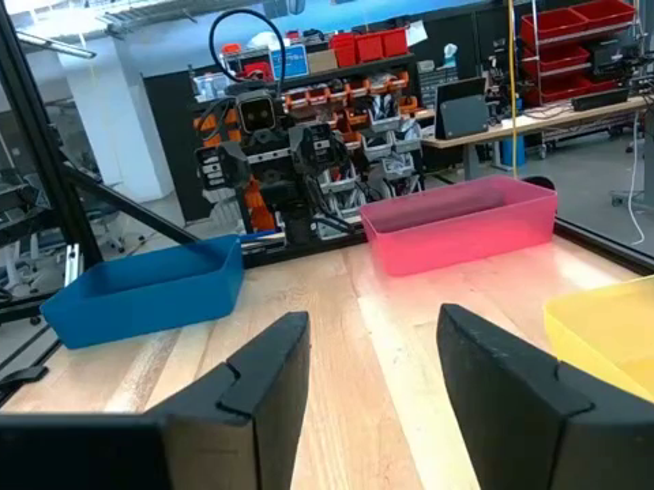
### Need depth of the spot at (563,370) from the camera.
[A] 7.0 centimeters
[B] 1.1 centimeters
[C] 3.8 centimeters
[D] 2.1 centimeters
A

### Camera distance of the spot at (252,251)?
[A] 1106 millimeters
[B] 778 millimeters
B

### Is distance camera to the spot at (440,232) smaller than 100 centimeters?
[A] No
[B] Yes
B

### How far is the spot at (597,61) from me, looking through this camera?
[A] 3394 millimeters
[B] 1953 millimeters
A

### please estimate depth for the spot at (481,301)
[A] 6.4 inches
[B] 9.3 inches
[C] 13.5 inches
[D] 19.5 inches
D

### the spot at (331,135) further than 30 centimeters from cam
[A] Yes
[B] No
A

